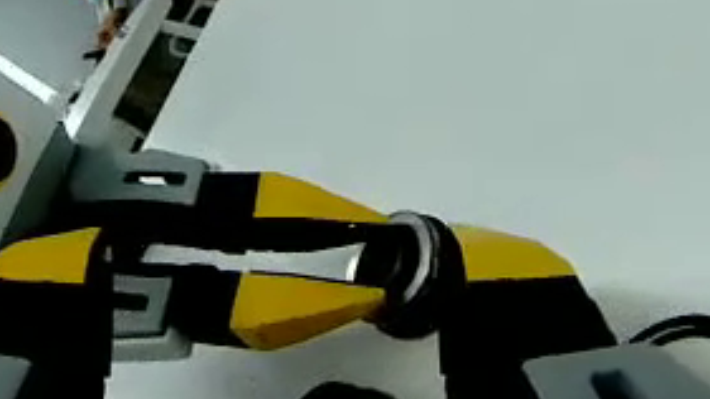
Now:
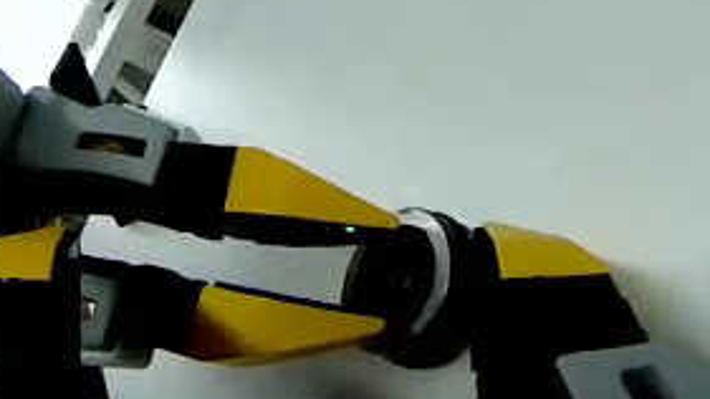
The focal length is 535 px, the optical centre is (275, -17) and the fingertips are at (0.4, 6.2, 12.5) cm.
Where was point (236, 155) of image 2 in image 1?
[260, 178]
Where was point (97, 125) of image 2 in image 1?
[140, 164]
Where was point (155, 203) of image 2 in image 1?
[194, 218]
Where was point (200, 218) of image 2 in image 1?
[229, 233]
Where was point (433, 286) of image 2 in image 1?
[418, 268]
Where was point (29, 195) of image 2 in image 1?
[81, 223]
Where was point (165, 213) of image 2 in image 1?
[200, 228]
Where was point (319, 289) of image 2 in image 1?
[332, 272]
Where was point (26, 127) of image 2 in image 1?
[77, 169]
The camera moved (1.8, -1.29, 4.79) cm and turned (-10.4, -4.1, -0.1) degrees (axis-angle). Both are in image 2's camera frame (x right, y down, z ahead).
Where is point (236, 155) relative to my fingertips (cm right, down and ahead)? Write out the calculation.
Match in image 1: (260, 178)
Lens distortion: small
Corrected for the turn = (260, 178) rotated by (10.4, 4.1, 0.1) degrees = (298, 74)
Parallax in y = 74 - 155 = -81 px
Pixels from centre = 74 - (-17) = 91 px
Depth = (focal length × move down - pixels from centre × move ahead) / parallax = (535 × (-1.29) - 91 × 4.79) / (-81) = (-690.15 - 435.89) / (-81) = -1126.04 / (-81) = 13.9 cm
Right of the camera ≈ -1.1 cm
Down from the camera ≈ 4.7 cm
From the fingertips = (right, down, depth) - fingertips = (-1.1, 4.7, 13.9) - (0.4, 6.2, 12.5) = (-1.5, -1.5, 1.4) cm
Would the fingertips close on that exact spot? maybe
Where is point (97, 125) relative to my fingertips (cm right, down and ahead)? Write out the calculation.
Match in image 1: (140, 164)
Lens distortion: noticeable, but triangulation still works here
Corrected for the turn = (140, 164) rotated by (10.4, 4.1, 0.1) degrees = (185, 59)
Parallax in x = 185 - 97 = 88 px
Pixels from centre = 185 - 275 = -90 px
Depth = (focal length × move right - pixels from centre × move ahead) / parallax = (535 × 1.8 - (-90) × 4.79) / 88 = (963 - (-431.1)) / 88 = 1394.1 / 88 = 15.8 cm
Right of the camera ≈ -5.6 cm
Down from the camera ≈ 4.5 cm
From the fingertips = (right, down, depth) - fingertips = (-5.6, 4.5, 15.8) - (0.4, 6.2, 12.5) = (-6.0, -1.7, 3.3) cm
Would the fingertips close on that exact spot? no
